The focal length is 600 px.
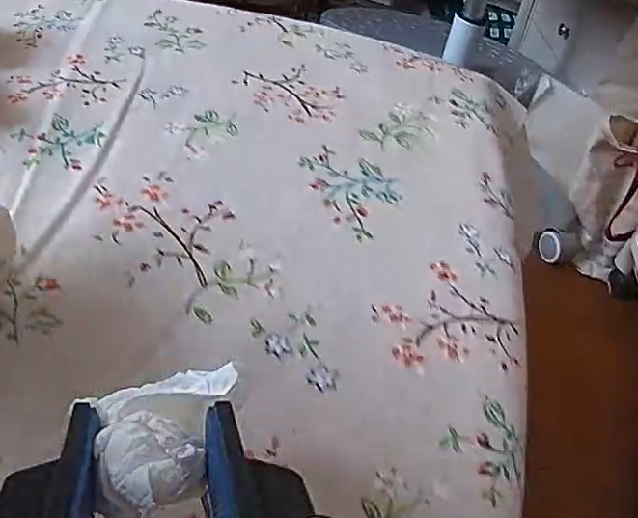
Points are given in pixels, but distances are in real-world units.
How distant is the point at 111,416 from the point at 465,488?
0.357ft

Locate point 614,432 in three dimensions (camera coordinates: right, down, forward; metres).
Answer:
(0.426, 0.226, 0.731)

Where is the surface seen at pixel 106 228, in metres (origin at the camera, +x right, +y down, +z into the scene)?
(-0.077, -0.012, 0.207)

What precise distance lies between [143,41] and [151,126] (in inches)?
3.29

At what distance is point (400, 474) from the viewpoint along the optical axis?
16.5cm

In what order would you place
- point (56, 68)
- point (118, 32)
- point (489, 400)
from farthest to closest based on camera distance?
point (118, 32)
point (56, 68)
point (489, 400)

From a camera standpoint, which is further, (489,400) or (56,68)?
(56,68)

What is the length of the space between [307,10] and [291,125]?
3.811 ft

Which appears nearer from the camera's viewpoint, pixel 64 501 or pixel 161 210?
pixel 64 501

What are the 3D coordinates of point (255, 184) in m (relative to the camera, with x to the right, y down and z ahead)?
(-0.025, -0.030, 0.240)

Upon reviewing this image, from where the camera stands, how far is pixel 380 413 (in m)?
0.18

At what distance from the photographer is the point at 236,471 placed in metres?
0.09

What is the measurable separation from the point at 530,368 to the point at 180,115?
2.163 feet

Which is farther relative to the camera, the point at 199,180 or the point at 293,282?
the point at 199,180

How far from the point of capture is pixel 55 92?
261mm

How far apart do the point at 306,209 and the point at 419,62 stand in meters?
0.16

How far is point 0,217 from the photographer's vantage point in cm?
16.6

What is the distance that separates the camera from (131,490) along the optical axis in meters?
0.10

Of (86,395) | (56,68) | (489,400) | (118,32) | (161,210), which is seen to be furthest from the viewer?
(118,32)

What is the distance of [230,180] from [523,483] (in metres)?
0.16

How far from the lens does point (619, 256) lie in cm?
87.9

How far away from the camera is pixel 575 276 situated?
924 mm

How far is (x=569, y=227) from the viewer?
0.91 m
